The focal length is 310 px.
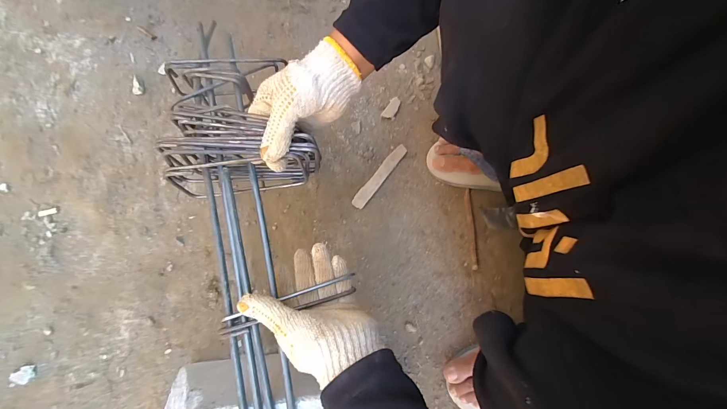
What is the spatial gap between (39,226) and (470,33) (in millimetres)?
771

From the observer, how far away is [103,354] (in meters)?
0.494

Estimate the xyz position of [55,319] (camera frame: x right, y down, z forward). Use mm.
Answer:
(-516, 193, 513)

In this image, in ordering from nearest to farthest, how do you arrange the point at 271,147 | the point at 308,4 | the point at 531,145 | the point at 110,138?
1. the point at 531,145
2. the point at 271,147
3. the point at 110,138
4. the point at 308,4

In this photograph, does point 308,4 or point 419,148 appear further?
point 308,4

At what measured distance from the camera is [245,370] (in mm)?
314

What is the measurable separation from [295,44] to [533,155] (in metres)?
0.577

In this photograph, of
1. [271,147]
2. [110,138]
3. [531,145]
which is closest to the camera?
[531,145]

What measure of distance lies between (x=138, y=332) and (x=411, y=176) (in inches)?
20.84

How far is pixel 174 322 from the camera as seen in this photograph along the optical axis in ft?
1.666

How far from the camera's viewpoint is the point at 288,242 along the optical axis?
55.1 centimetres

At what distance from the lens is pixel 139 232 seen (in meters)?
0.556

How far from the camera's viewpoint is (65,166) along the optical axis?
0.574 m

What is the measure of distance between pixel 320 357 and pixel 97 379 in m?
0.476

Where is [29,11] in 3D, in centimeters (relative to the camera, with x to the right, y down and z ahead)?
(-72.6, -41.9, 66.5)

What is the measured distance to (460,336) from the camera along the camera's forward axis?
500mm

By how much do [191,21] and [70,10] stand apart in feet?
0.852

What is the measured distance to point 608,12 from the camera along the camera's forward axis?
160 mm

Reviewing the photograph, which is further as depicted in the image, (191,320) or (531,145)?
(191,320)

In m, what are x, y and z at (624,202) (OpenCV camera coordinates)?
(0.145, -0.001, 0.170)

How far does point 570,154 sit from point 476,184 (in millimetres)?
331

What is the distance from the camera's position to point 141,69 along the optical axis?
2.083 ft

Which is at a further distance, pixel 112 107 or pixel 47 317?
pixel 112 107
